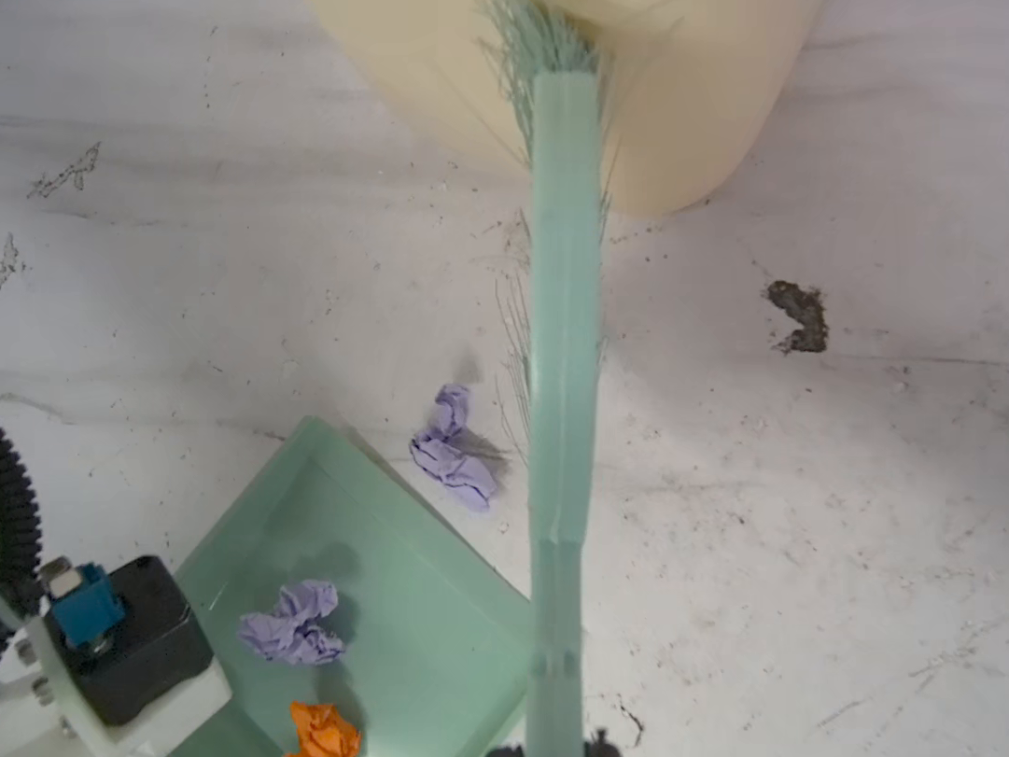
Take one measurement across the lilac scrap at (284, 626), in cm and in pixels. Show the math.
True span ≈ 3.8 cm
Edge pixels: (237, 633), (321, 621)
Span in pixels = √((321 - 237)² + (633 - 621)²) = 85 px
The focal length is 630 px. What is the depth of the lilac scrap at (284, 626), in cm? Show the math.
Distance = focal length × true span / span in pixels = 630 × 3.8 / 85 = 28.2 cm
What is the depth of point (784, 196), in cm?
26.2
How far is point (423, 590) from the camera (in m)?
0.267
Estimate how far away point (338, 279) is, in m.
0.294
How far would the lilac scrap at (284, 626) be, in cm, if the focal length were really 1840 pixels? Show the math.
Distance = focal length × true span / span in pixels = 1840 × 3.8 / 85 = 82.3 cm
